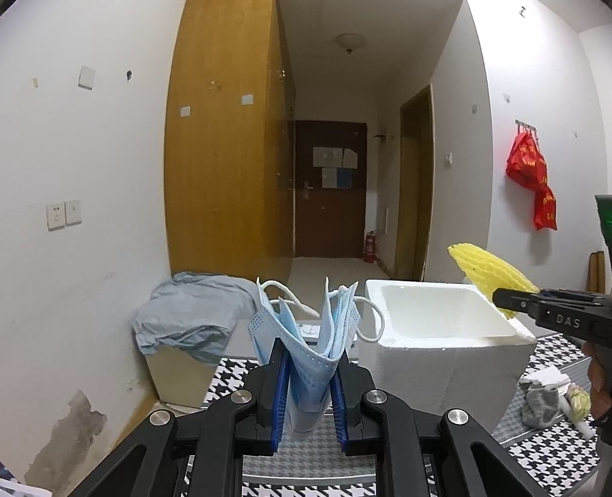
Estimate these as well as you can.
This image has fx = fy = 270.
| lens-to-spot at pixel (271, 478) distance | 21 cm. |
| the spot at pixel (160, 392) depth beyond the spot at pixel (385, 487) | 103 cm. |
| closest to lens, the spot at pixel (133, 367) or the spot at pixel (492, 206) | The spot at pixel (133, 367). |
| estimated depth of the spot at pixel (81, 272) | 73 cm. |
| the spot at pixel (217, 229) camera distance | 142 cm. |
